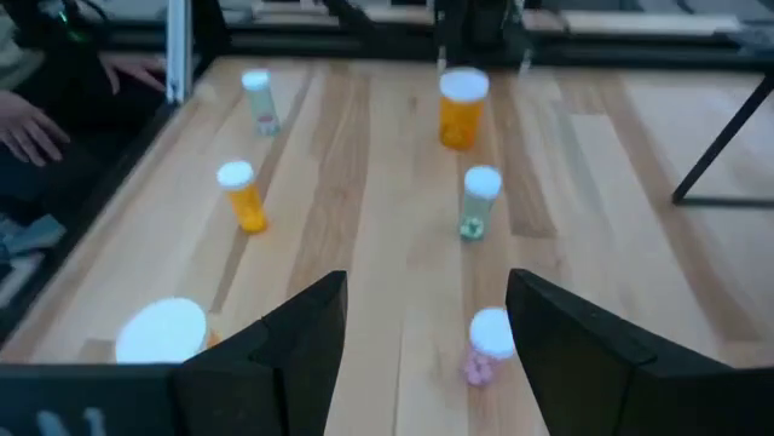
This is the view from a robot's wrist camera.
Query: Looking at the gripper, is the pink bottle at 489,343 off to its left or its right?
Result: Right.
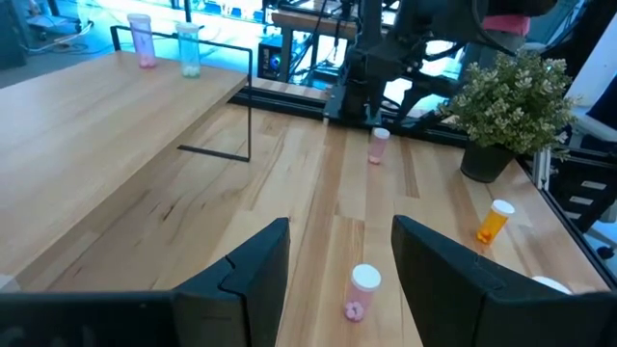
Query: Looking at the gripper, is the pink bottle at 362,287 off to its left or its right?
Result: Right.
